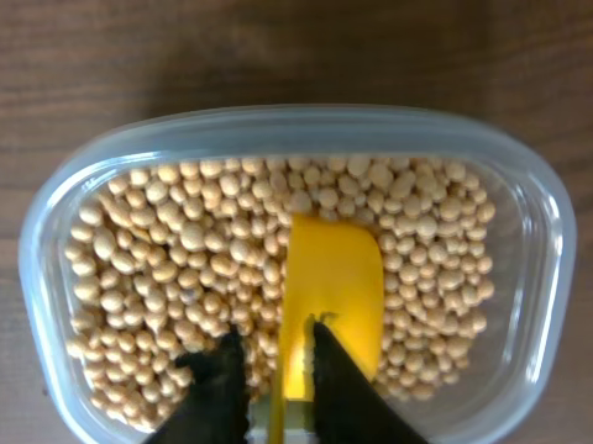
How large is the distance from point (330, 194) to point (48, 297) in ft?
0.294

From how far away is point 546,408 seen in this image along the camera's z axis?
0.788ft

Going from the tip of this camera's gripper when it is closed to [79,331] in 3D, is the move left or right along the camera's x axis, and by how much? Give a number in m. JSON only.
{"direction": "left", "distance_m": 0.060}

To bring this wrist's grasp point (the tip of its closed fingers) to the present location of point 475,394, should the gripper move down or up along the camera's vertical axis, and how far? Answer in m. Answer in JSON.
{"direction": "down", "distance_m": 0.027}

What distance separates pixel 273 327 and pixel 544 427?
0.658 ft

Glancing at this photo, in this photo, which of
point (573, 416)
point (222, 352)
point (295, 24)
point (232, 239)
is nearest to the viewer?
point (222, 352)

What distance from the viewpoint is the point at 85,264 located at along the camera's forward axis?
117 millimetres

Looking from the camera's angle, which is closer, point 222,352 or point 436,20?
point 222,352

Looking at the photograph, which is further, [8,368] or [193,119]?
[8,368]

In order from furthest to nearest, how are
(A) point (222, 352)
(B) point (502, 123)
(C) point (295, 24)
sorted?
(B) point (502, 123), (C) point (295, 24), (A) point (222, 352)

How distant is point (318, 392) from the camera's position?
0.236 ft

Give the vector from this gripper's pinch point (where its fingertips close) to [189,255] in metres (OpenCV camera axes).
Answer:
(-0.027, -0.023, 0.034)

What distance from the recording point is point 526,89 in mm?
180

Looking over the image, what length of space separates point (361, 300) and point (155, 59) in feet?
0.410

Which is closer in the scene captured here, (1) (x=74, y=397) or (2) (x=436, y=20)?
(1) (x=74, y=397)

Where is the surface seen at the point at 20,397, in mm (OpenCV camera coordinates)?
(-150, 96, 205)

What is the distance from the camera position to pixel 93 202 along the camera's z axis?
115mm

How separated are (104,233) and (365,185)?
0.269 feet

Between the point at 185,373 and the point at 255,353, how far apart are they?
2.5 cm

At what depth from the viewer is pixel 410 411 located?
15.3cm

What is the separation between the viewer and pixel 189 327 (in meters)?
0.131

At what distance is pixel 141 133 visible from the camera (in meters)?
0.105

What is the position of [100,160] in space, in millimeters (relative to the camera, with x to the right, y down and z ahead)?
(-52, -16, 103)

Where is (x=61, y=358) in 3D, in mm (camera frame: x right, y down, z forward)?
(-73, 42, 118)

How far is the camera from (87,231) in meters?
0.116

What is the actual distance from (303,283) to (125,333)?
6.2 centimetres

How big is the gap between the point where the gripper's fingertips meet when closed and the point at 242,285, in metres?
0.045
